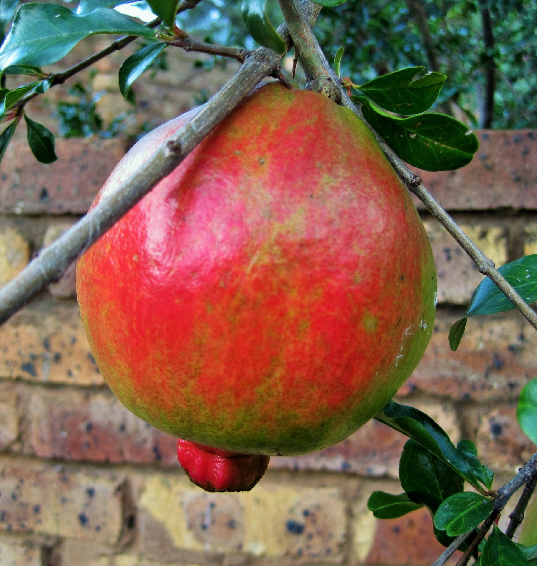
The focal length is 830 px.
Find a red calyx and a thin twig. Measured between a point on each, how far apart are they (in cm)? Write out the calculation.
Red calyx: at (220, 467), depth ~ 23.7 cm
Thin twig: at (211, 49), depth ~ 21.9 cm
Difference across the image ~ 11.4 cm
Depth difference = 23.7 - 21.9 = 1.8 cm
Straight-line distance = sqrt(difference across the image**2 + depth difference**2) = sqrt(11.4**2 + 1.8**2) = 11.5 cm
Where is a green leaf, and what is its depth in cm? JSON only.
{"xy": [426, 138], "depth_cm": 23.2}
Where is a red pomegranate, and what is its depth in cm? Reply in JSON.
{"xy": [261, 287], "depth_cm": 20.0}
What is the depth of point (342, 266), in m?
0.204
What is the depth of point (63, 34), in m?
0.220
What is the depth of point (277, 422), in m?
0.210
